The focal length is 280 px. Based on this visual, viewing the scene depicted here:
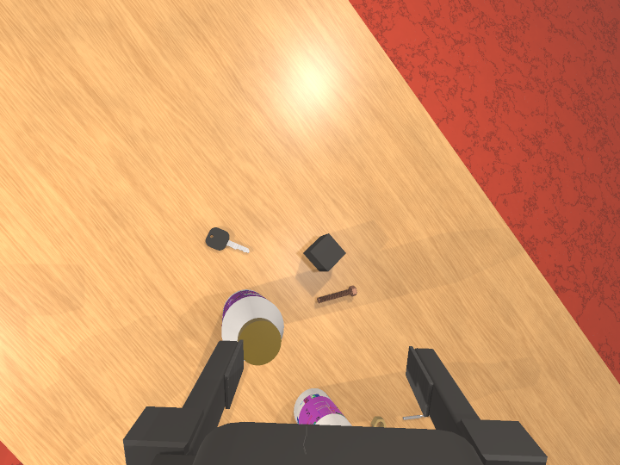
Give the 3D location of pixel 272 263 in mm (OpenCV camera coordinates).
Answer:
(-48, 40, 367)

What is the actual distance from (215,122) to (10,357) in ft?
1.086

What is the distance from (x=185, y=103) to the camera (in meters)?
0.361

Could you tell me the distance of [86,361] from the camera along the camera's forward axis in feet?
0.981

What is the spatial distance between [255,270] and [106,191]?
0.631 feet

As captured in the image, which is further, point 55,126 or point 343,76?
point 343,76

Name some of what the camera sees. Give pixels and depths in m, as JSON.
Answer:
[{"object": "bottle", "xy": [255, 330], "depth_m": 0.198}, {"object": "nut", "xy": [377, 420], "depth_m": 0.371}, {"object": "bolt", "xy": [338, 294], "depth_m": 0.377}, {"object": "block", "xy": [325, 253], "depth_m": 0.353}, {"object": "key", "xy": [222, 240], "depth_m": 0.349}]

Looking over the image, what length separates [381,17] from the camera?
4.488ft

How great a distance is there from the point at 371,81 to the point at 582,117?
2042 mm

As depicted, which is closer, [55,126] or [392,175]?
[55,126]

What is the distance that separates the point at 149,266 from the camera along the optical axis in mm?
327

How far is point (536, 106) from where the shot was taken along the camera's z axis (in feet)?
5.254

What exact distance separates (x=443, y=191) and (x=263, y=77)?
1.065ft

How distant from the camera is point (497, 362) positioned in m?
0.447

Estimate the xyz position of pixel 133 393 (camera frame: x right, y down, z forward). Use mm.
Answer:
(-191, 175, 307)

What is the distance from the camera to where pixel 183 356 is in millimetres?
325

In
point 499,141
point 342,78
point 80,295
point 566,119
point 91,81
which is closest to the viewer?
point 80,295

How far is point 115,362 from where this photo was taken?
0.306m
